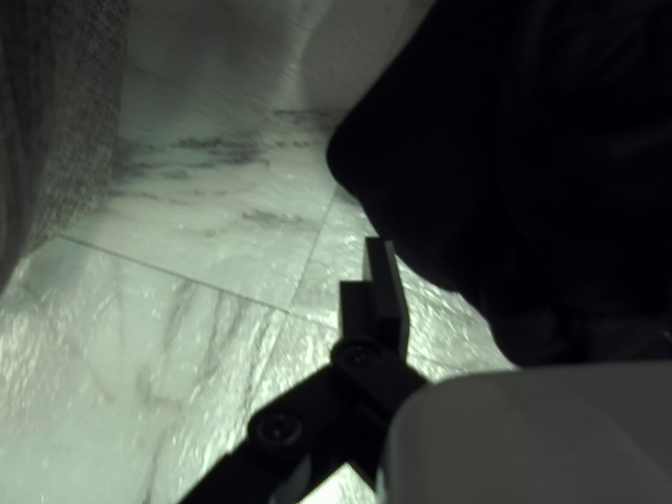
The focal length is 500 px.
### The spot at pixel (x=180, y=431) vs the spot at pixel (x=418, y=431): is the first one farther from the camera? (yes/no)
Yes.

### How far into the scene is the spot at pixel (x=314, y=51), counting from the camera? (in millimeters) A rough figure will do. Just the number.
212

### Taking depth into account, what's the distance between the spot at pixel (x=136, y=282) and the spot at pixel (x=180, y=431)? (in millimeters) A rough figure will do. Just the number.
73

